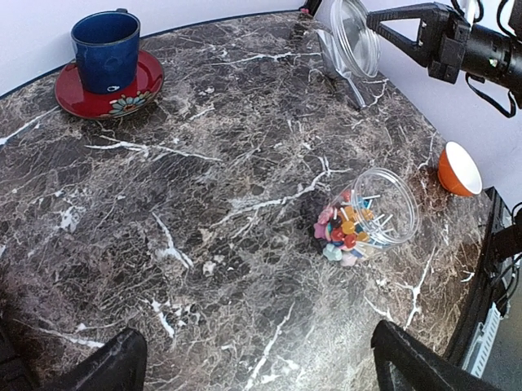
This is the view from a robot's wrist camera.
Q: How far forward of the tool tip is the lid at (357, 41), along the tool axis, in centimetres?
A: 24.9 centimetres
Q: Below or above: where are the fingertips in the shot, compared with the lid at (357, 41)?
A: below
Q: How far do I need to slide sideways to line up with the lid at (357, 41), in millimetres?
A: right 111 millimetres
